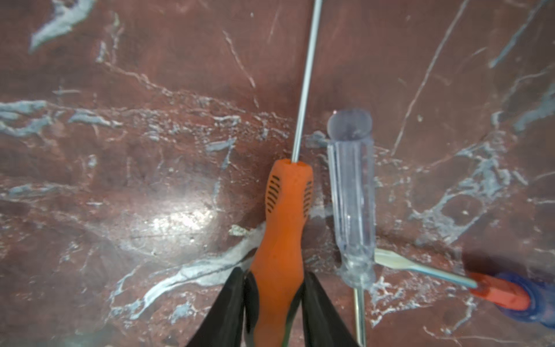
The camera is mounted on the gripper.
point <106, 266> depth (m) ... 0.096
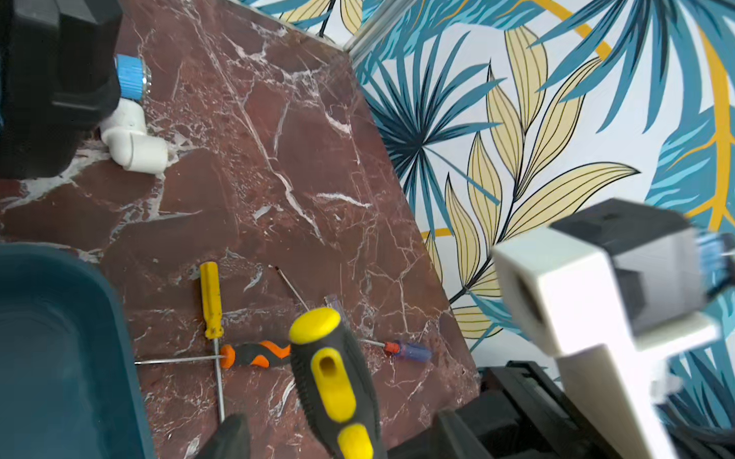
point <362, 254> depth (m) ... 0.531
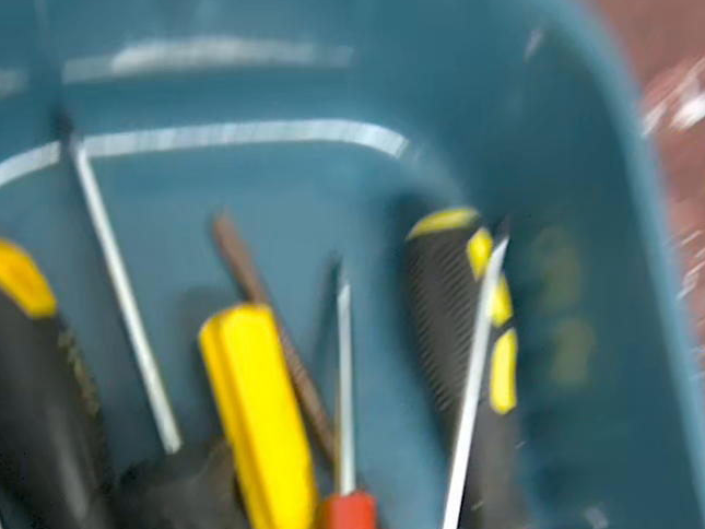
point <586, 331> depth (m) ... 0.178
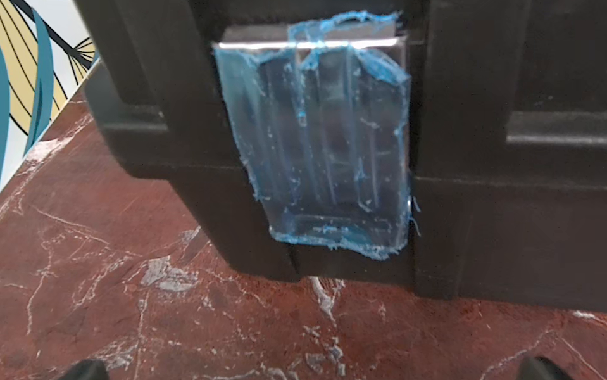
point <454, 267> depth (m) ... 0.157
